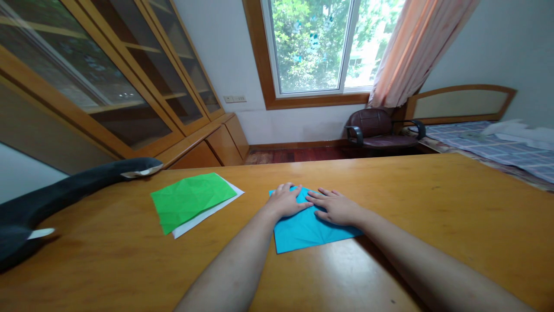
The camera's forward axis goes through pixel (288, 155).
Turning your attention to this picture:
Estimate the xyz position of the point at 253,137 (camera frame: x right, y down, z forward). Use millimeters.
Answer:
(-510, -355, 1984)

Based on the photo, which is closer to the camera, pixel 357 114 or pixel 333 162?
pixel 333 162

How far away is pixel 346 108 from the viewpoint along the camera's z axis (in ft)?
5.207

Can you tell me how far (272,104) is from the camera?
1.558 m

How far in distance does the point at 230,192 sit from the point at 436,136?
191.0cm

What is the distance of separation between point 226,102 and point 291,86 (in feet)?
13.363

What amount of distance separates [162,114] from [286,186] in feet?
2.999

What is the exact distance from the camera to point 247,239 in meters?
0.267

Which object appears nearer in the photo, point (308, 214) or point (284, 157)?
point (308, 214)

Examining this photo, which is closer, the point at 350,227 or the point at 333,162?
the point at 350,227

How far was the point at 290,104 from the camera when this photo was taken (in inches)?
62.19

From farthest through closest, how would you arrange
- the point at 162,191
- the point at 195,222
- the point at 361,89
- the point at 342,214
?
1. the point at 361,89
2. the point at 162,191
3. the point at 195,222
4. the point at 342,214

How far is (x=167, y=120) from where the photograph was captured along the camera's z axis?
0.809m

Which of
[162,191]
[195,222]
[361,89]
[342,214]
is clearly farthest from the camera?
[361,89]

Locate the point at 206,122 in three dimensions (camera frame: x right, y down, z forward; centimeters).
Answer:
(-73.8, -40.0, 122.1)

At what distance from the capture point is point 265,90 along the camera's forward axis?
143.9cm

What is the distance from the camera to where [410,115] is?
5.014 ft

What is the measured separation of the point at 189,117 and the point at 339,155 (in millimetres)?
2028

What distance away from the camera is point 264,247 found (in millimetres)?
271

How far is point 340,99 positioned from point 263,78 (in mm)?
879

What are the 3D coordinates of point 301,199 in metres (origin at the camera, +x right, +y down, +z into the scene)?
(0.042, 0.178, 0.419)

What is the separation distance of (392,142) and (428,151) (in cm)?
43.4

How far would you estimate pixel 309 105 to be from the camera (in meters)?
1.602
